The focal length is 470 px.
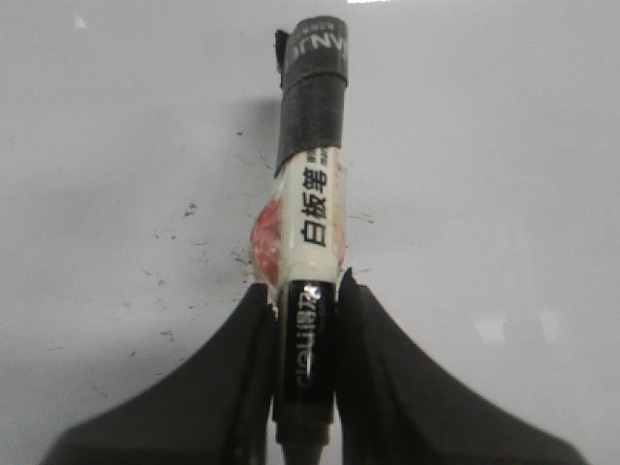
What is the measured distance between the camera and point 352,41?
185mm

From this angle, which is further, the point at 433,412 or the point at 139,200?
the point at 139,200

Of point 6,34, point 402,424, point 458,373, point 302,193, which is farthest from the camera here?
point 458,373

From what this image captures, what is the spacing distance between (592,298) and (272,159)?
16.9 centimetres

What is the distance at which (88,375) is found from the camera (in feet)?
0.785

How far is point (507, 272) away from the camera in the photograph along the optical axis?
0.226 meters

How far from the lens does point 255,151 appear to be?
19.9 centimetres

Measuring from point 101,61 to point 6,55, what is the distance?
0.116 feet

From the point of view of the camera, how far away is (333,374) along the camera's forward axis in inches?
4.41

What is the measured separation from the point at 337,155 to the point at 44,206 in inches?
5.54

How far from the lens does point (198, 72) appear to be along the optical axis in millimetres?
187

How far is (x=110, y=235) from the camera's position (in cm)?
21.1

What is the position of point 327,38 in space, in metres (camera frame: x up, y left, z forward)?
(0.053, -0.005, 0.145)

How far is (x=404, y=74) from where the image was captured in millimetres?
190

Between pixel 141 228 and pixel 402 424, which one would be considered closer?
pixel 402 424

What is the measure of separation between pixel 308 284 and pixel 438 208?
0.112 m

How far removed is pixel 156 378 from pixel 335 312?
0.531 feet

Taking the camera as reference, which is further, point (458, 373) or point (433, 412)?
point (458, 373)

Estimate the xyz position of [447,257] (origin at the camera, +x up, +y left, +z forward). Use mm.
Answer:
(-22, -63, 221)

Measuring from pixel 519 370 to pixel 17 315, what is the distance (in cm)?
24.9

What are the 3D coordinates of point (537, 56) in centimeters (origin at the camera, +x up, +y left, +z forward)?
(6.1, -8.9, 18.9)

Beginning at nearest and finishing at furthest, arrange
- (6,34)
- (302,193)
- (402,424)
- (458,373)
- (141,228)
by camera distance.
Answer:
(402,424)
(302,193)
(6,34)
(141,228)
(458,373)

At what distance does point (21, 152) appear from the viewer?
7.70 inches
